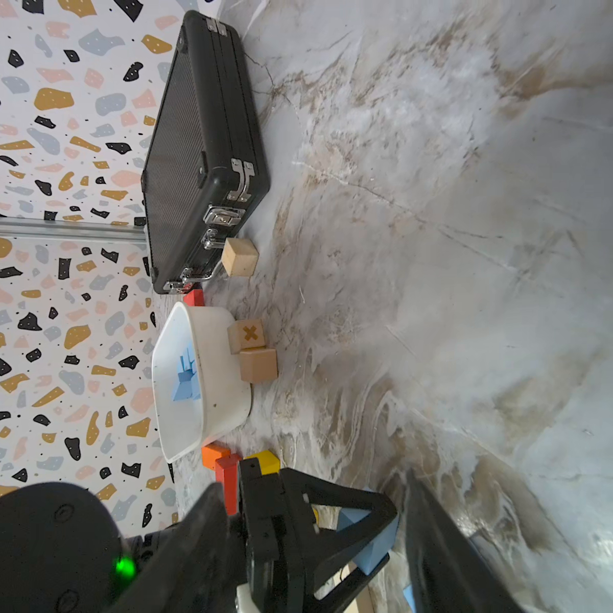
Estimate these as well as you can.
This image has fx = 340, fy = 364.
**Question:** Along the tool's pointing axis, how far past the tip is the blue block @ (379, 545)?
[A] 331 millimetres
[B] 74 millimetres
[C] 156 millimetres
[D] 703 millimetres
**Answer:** B

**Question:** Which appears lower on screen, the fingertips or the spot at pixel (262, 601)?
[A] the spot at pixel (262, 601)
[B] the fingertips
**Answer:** A

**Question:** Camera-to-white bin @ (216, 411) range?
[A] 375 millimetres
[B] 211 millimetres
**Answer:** A

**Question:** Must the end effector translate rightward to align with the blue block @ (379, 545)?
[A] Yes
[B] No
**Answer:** A

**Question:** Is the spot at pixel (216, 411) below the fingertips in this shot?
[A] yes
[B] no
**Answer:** B

